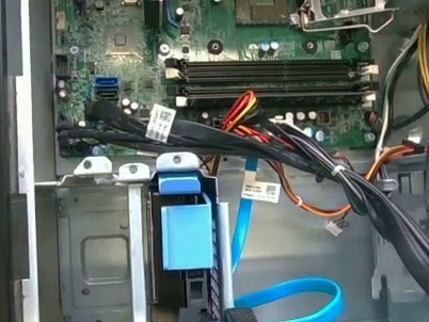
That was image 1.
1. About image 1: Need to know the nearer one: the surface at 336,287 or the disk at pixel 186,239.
the disk at pixel 186,239
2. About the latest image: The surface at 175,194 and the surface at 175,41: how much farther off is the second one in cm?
14.3 centimetres
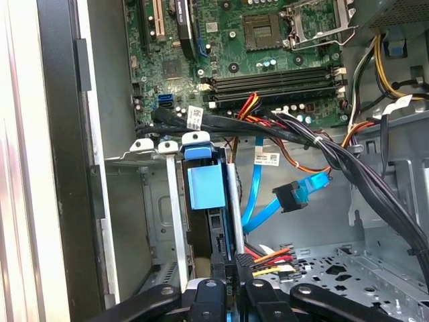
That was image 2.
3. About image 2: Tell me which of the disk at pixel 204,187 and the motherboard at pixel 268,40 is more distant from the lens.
the motherboard
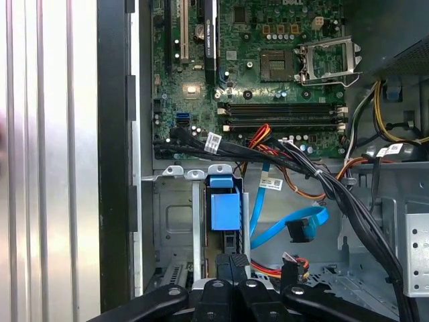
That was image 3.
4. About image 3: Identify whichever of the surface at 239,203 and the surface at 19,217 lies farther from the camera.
the surface at 19,217
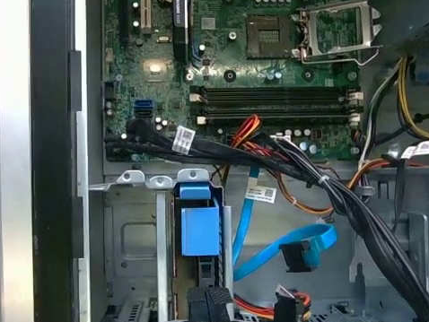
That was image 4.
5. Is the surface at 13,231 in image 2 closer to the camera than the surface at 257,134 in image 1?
no
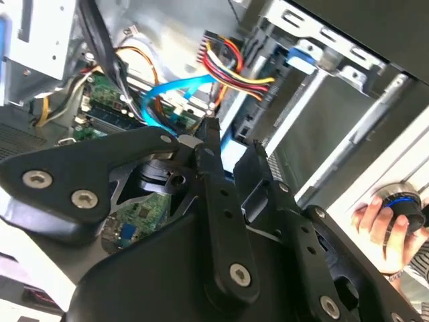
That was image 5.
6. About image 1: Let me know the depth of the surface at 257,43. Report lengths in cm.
32.9 centimetres
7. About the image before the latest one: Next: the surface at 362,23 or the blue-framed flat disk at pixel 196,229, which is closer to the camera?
the blue-framed flat disk at pixel 196,229
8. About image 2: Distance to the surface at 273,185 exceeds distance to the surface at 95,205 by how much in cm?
16.6 centimetres
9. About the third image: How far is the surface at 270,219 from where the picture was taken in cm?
35.1 centimetres
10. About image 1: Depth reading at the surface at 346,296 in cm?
34.4 centimetres
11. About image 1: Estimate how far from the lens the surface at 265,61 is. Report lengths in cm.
32.0 centimetres
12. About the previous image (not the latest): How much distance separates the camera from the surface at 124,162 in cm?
33.6 centimetres
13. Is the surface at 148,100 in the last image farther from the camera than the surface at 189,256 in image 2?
yes
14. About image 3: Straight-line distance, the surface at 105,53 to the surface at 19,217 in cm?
28.9 centimetres
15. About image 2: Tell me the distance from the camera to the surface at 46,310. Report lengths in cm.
32.4 centimetres
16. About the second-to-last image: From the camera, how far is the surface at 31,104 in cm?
17.2 centimetres
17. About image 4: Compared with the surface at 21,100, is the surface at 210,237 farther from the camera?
no
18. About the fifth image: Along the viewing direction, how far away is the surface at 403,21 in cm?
14.1 centimetres
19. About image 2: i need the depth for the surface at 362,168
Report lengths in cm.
22.2 centimetres
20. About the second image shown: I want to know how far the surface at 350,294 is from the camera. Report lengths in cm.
22.1 centimetres
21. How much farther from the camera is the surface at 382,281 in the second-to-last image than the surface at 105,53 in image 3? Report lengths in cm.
12.6 centimetres
